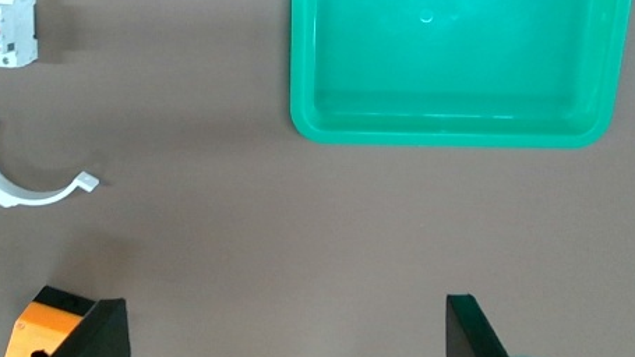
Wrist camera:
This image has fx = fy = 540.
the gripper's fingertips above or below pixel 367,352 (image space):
Above
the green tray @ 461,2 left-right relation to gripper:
Right
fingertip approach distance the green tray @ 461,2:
15.7 inches
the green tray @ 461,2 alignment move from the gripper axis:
6.1 inches to the right / 4.9 inches up
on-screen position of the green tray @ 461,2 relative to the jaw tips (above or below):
Above
